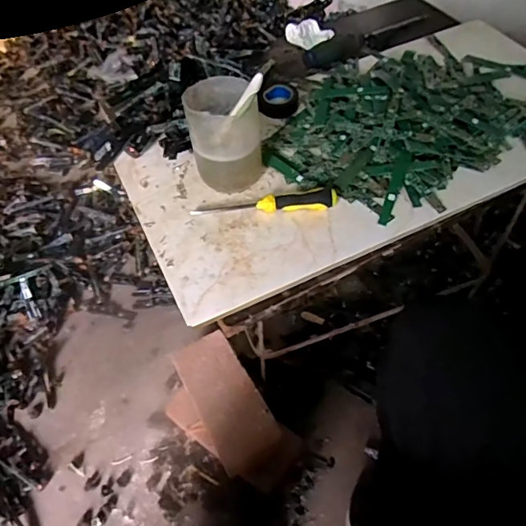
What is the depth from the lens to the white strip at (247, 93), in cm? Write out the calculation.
Edge pixels: (262, 73), (233, 117)
True size parallel to the image plane ≈ 4.8 cm
Size in pixels = √((262 - 233)² + (117 - 73)²) = 53 px
Focal length ≈ 480 px
Depth = focal length × true size / size in pixels = 480 × 4.8 / 53 = 43.5 cm
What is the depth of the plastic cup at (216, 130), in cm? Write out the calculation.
Edge pixels: (213, 76), (237, 192)
True size parallel to the image plane ≈ 13.0 cm
Size in pixels = √((237 - 213)² + (192 - 76)²) = 118 px
Depth = focal length × true size / size in pixels = 480 × 13.0 / 118 = 52.9 cm
